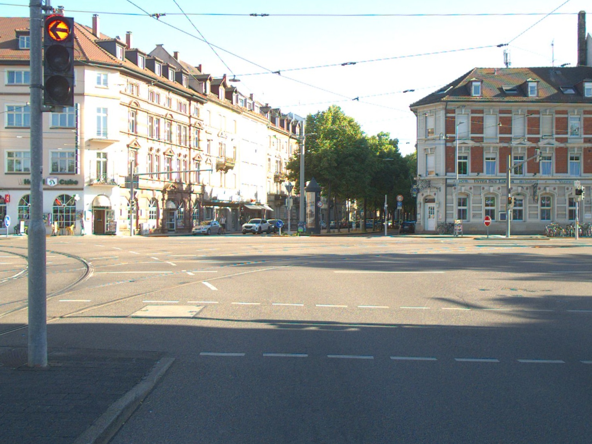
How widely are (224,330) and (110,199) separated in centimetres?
5237

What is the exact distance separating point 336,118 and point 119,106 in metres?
22.8

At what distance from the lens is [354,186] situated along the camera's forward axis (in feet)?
261

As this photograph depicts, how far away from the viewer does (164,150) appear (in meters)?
67.9

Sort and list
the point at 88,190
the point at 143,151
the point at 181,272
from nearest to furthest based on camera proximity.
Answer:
the point at 181,272
the point at 88,190
the point at 143,151

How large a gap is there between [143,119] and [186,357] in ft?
194

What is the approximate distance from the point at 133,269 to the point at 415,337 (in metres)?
10.5

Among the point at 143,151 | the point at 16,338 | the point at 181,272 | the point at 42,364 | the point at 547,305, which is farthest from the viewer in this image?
the point at 143,151

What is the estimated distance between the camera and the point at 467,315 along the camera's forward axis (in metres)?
9.90

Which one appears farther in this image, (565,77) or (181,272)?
(565,77)

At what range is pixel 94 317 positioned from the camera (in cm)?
905

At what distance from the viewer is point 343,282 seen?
47.0ft

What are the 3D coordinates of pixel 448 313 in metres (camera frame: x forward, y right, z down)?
(10.13, 2.37, 1.35)

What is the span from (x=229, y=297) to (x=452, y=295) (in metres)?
4.22

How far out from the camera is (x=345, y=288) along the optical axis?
43.5 feet

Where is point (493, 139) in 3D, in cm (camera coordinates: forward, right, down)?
(5747, 1745, -696)

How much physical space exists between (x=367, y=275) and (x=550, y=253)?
11.8 metres

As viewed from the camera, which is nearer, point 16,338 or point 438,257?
point 16,338

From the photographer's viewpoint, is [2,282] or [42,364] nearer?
[42,364]

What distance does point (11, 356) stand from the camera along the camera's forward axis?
6.74 meters

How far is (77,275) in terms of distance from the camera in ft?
50.7

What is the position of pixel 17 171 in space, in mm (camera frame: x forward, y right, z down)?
(57733, -24380, -4238)

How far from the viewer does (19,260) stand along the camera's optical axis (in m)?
20.3
